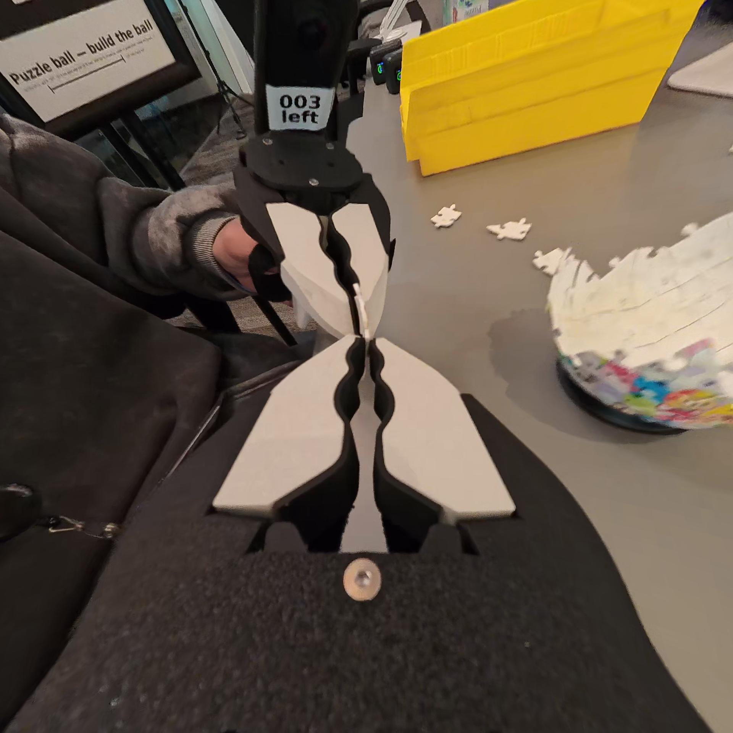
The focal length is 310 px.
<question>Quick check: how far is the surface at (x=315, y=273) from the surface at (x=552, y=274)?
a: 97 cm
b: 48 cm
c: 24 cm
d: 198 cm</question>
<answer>c</answer>
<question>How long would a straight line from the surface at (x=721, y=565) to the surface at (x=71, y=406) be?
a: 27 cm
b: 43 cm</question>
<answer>b</answer>
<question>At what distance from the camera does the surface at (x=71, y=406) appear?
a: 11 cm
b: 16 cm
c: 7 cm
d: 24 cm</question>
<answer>d</answer>
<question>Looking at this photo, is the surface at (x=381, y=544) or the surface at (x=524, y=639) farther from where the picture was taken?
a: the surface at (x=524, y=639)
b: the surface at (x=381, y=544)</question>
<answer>b</answer>
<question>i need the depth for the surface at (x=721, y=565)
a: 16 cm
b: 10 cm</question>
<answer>a</answer>
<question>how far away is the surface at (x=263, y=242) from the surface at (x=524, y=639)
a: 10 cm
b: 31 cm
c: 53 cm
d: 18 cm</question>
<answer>d</answer>
